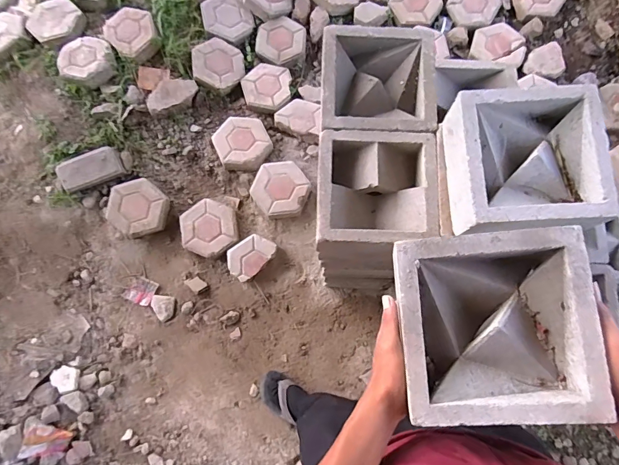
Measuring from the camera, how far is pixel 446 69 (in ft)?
2.643

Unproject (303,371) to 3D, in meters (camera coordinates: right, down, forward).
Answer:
(-0.020, 0.494, 1.358)

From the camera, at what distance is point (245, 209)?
147.1cm

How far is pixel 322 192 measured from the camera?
64.0cm

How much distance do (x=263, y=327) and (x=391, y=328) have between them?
101.8cm

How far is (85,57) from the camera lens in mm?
1511

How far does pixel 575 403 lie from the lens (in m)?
0.374

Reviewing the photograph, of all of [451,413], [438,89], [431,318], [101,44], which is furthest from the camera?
[101,44]

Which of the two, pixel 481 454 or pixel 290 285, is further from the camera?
pixel 290 285

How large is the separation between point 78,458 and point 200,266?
73.3cm

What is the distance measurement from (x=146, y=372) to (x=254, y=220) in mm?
654

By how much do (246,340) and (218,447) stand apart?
356mm

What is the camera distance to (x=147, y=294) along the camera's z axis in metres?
1.423

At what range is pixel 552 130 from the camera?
576mm

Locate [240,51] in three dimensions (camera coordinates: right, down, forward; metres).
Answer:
(-0.269, -0.718, 1.578)

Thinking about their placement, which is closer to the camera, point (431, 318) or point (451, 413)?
point (451, 413)

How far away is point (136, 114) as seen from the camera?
151.6 cm

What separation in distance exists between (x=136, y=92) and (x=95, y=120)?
0.183 metres

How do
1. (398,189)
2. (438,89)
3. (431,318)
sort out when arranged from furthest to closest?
(438,89)
(398,189)
(431,318)

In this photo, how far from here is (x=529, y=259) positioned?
1.488ft

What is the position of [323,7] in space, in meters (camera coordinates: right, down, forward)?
(0.061, -0.905, 1.596)

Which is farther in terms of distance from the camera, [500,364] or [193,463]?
[193,463]

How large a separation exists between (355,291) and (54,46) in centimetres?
149.7
